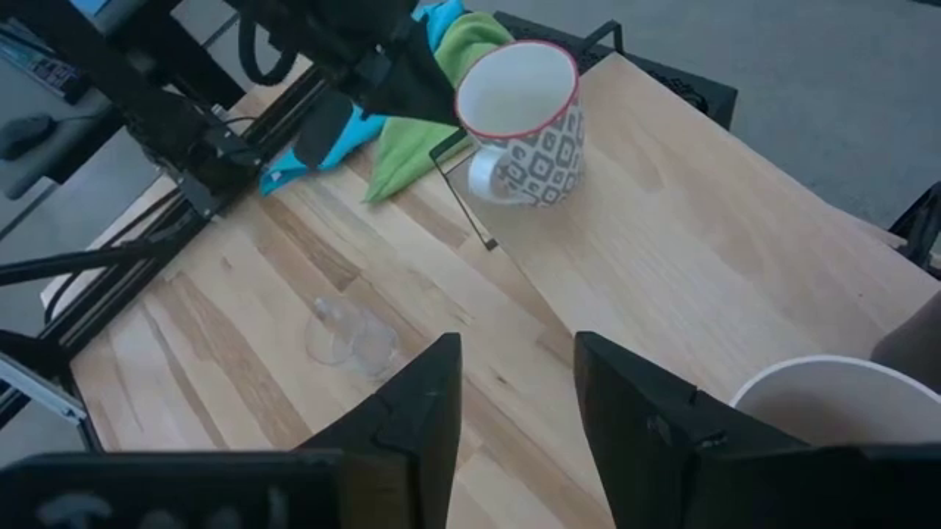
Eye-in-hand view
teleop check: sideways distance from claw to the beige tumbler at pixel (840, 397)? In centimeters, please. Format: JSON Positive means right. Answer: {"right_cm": 14.2}
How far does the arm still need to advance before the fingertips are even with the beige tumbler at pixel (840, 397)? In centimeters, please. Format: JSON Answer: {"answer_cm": 6.9}
